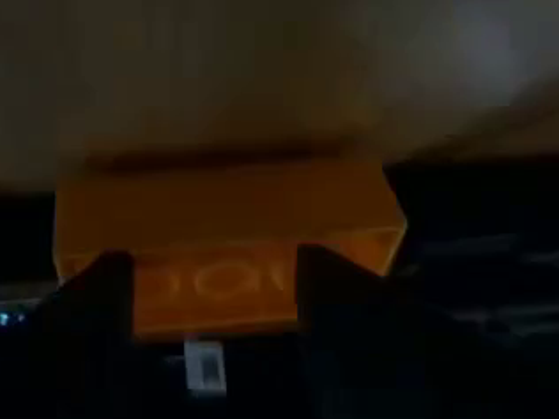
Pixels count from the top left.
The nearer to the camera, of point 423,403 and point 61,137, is point 423,403.
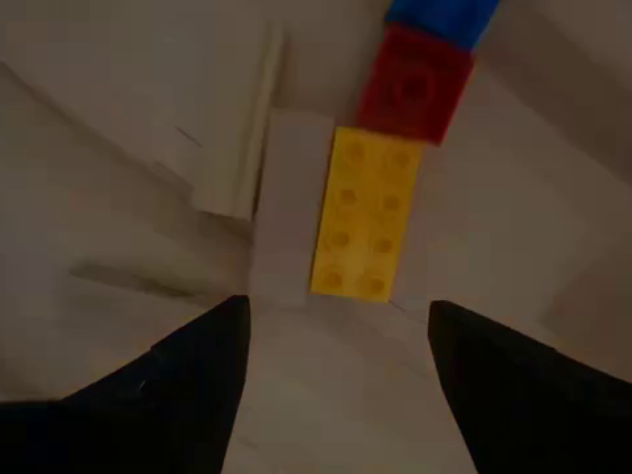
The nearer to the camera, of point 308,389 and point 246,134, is point 246,134.
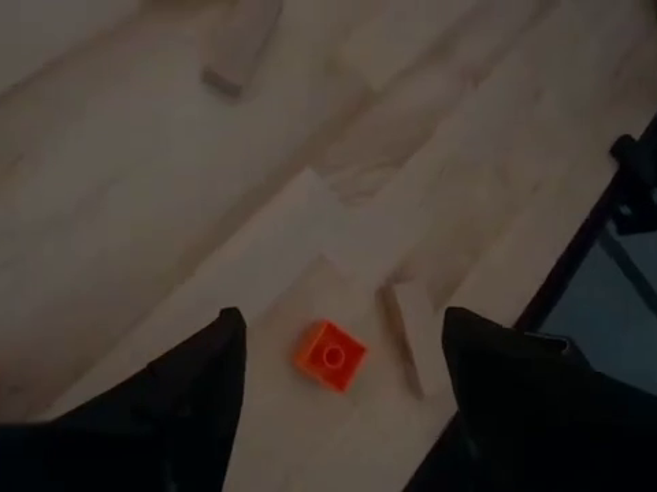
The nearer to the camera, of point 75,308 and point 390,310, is point 75,308.
